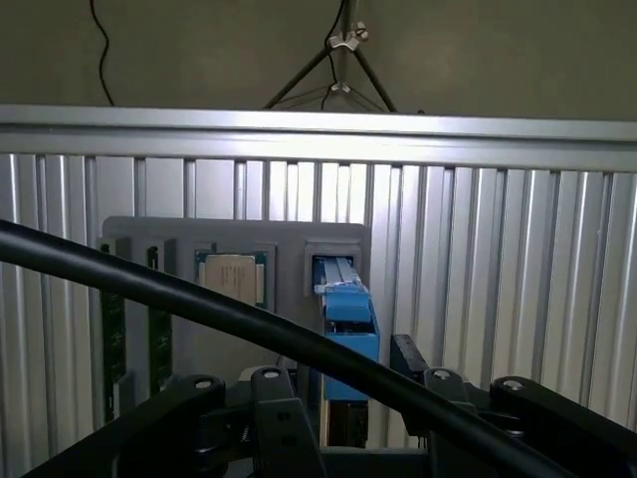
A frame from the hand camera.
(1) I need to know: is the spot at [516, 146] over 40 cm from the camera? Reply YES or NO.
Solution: NO
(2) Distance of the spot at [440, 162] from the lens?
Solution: 29.8 cm
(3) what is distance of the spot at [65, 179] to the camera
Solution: 30.6 cm
